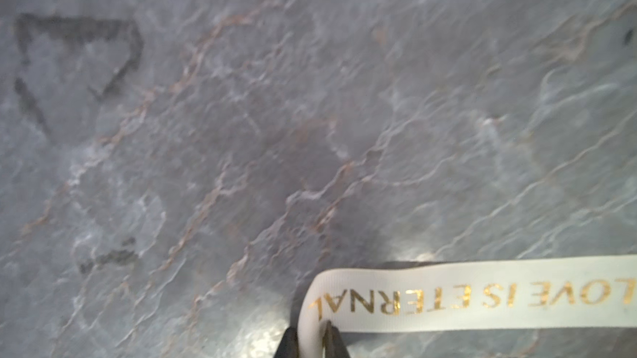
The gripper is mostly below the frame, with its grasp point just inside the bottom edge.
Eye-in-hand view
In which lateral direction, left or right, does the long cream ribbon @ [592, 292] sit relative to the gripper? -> Right
